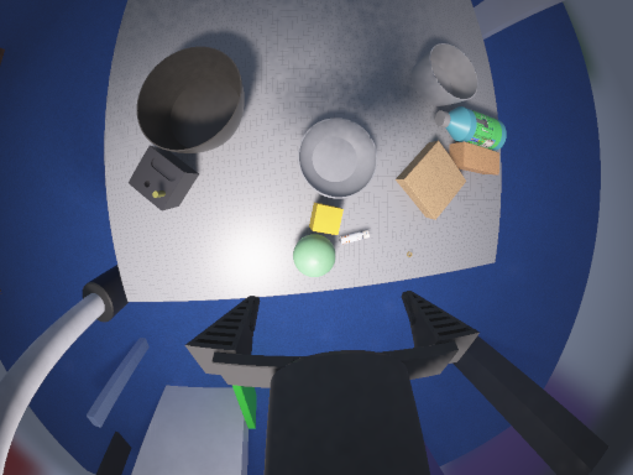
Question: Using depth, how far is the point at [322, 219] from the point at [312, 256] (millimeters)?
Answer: around 58mm

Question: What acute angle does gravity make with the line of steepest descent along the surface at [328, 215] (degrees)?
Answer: around 90 deg

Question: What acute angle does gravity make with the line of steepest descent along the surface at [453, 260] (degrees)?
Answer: around 90 deg

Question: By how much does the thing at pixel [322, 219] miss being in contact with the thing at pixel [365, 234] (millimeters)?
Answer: around 15mm

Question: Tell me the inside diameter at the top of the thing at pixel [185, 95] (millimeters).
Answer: around 144mm

